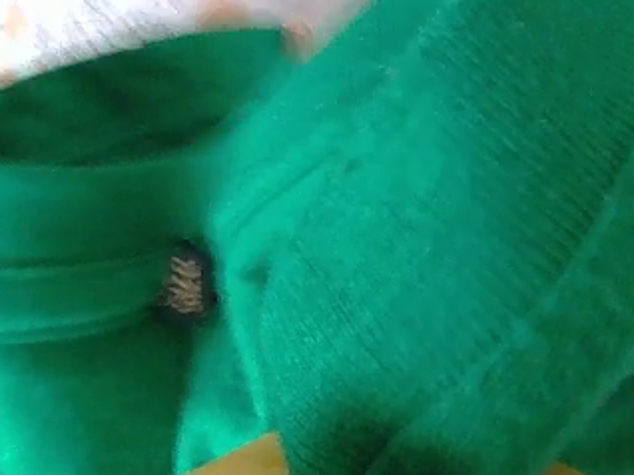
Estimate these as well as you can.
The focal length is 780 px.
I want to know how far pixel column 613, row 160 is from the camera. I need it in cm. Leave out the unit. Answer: 7.0
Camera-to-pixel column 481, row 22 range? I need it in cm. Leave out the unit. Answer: 7.7
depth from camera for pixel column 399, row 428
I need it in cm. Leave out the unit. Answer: 7.1
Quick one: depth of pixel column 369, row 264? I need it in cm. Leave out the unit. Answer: 7.8
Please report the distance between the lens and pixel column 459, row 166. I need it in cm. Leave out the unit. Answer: 7.5
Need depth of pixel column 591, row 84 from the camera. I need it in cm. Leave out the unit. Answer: 7.3
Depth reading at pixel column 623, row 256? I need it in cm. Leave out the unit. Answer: 6.9
